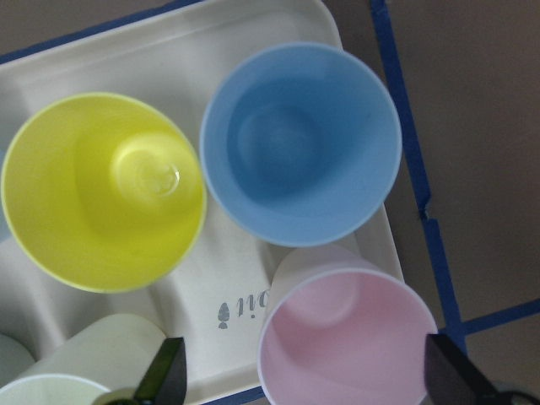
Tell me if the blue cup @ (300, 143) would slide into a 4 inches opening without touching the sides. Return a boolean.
True

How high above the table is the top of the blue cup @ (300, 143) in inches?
3.3

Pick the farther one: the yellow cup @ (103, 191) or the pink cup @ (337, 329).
pink cup

